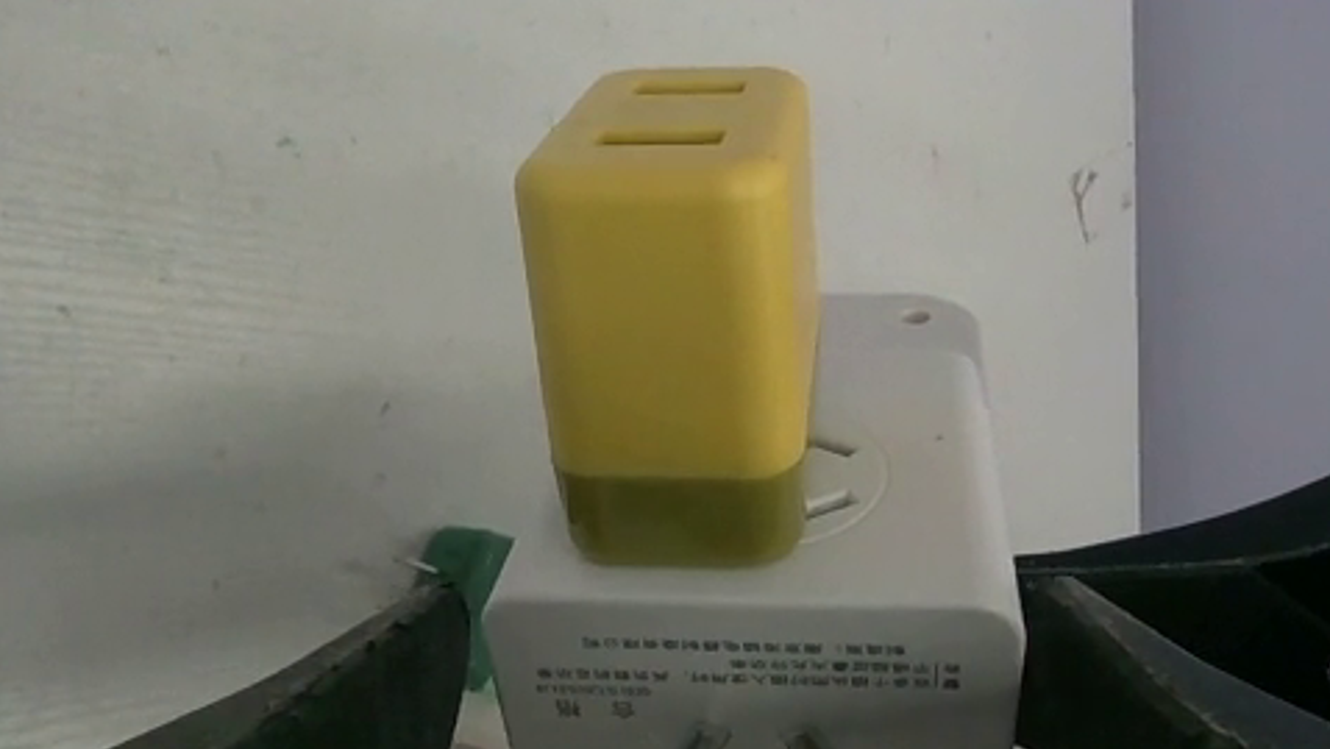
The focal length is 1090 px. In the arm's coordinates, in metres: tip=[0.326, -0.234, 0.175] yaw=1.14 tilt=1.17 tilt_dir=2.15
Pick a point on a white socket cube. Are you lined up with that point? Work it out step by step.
White socket cube: at (752, 577)
Spot straight below the gripper: (204, 542)
Error right in the image ≈ -0.024 m (measured in the arm's xy plane; from this camera angle, the point appears right of the landing spot)
Error up in the image ≈ 0.006 m (measured in the arm's xy plane; from this camera angle, the point appears below the landing spot)
Image right, in the arm's axes = (cos(yaw), sin(yaw)) = (cos(1.14), sin(1.14)) = (0.418, 0.909)
Image up, in the arm's axes = (-sin(yaw), cos(yaw)) = (-0.909, 0.418)
Move = error right × image right + error up × image up = -0.024 × (0.418, 0.909) + 0.006 × (-0.909, 0.418) = (-0.015, -0.019) m
New position = tip + move = (0.326, -0.234) + (-0.015, -0.019) = (0.311, -0.253) m
Length of the move = √((-0.015)² + (-0.019)²) = 0.024 m
Lined up (within 0.02 m)? 0.024 ≥ 0.02, so no
